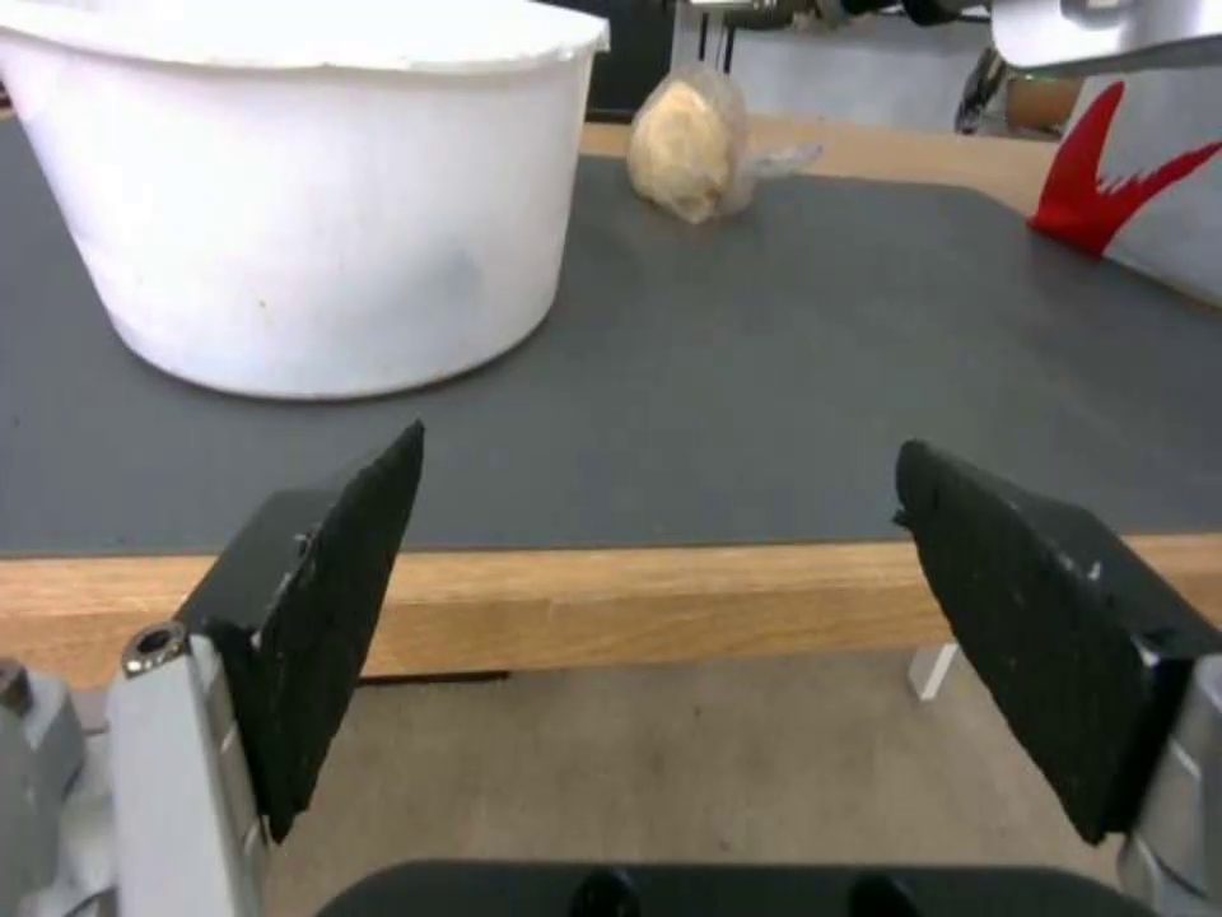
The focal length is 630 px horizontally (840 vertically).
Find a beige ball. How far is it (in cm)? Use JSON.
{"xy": [688, 147], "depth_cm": 41.0}
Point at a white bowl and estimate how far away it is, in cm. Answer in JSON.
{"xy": [304, 192], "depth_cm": 18.2}
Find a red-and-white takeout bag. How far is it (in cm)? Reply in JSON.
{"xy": [1134, 192], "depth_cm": 40.8}
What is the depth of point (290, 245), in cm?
19.0
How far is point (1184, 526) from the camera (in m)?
0.23
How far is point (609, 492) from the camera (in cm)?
20.9
